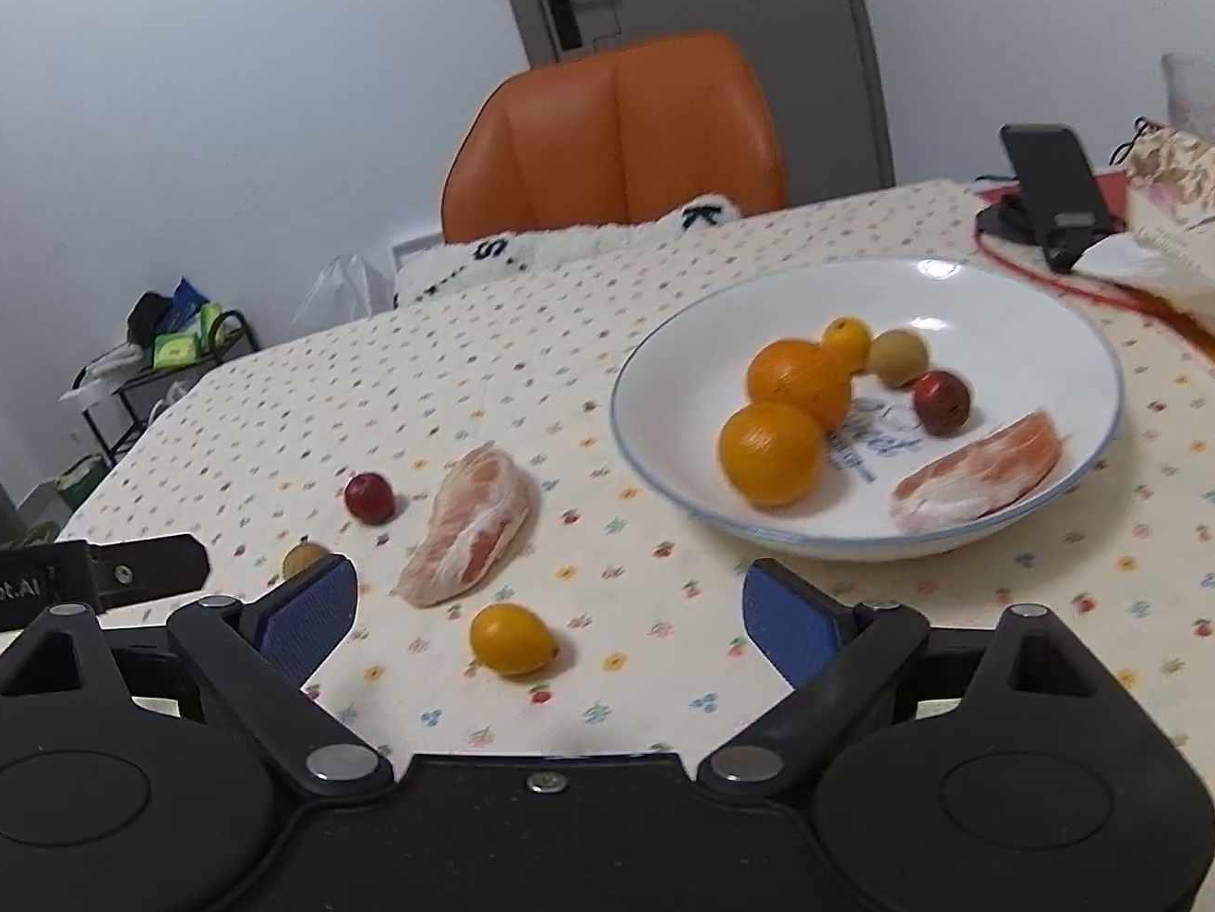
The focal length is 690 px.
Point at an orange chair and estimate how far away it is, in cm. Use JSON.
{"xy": [619, 132], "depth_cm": 84.4}
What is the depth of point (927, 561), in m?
0.201
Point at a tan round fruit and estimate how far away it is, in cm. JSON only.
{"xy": [898, 357], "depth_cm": 26.9}
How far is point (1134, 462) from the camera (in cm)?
19.4
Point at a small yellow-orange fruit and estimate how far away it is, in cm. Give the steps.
Pixel: (513, 640)
Opposite edges: (472, 619), (556, 666)
Size in the image = √((556 - 472)² + (666 - 619)²) = 96 px
Physical size ≈ 3.1 cm
Depth = focal length · physical size / size in the image = 690 · 3.1 / 96 = 22.3 cm
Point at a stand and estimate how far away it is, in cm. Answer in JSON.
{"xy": [1053, 197], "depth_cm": 33.8}
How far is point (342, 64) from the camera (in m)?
1.578
